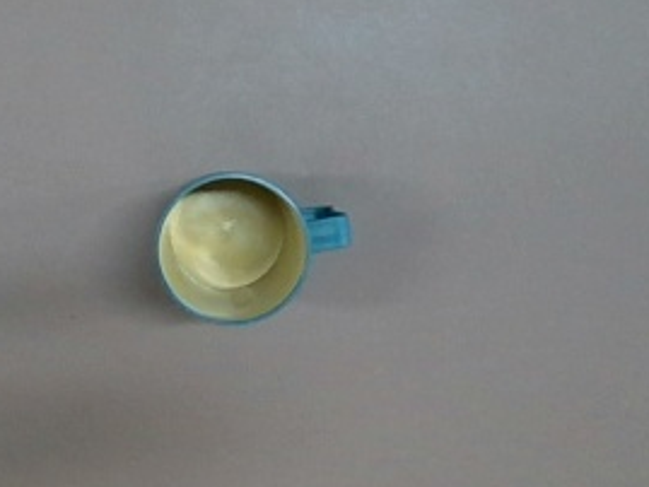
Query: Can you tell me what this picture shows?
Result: A mug with a blue outside and a pale yellowish inside sits on a plain greyish surface, seen from above.
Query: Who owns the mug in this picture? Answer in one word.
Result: Unknown
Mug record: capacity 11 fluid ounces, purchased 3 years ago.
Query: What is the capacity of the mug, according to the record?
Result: The mug's capacity is 11 fluid ounces.
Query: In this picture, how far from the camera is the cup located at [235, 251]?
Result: The depth is 588 mm.
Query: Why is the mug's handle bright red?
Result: It isn't red; it's blue.
